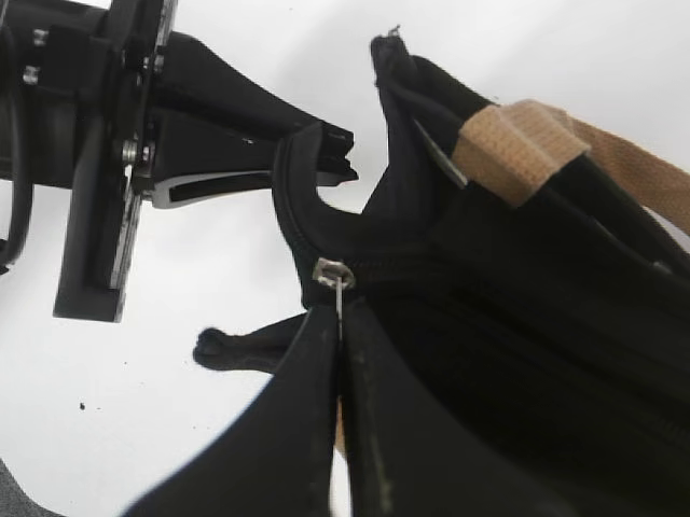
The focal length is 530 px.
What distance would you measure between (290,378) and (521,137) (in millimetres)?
94

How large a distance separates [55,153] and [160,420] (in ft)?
0.731

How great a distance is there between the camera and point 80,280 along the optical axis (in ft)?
0.575

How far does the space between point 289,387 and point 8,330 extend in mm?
384

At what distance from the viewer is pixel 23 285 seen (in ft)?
1.268

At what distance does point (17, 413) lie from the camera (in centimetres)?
37.2

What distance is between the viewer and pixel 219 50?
38.2 centimetres

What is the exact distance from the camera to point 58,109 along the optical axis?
0.572ft

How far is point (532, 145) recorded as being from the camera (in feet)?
0.468

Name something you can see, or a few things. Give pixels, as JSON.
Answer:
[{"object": "slider", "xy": [332, 273]}]

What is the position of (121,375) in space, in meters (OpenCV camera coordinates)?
(-0.152, 0.092, 0.358)

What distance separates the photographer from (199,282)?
35.6 centimetres

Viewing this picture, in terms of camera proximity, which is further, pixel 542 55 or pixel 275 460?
pixel 542 55

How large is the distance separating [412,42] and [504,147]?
235mm

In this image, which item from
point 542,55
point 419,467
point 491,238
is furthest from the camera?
point 542,55

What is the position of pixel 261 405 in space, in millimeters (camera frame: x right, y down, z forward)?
(-13, 25, 80)

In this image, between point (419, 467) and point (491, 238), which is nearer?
point (419, 467)

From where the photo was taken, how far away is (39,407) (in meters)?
0.369
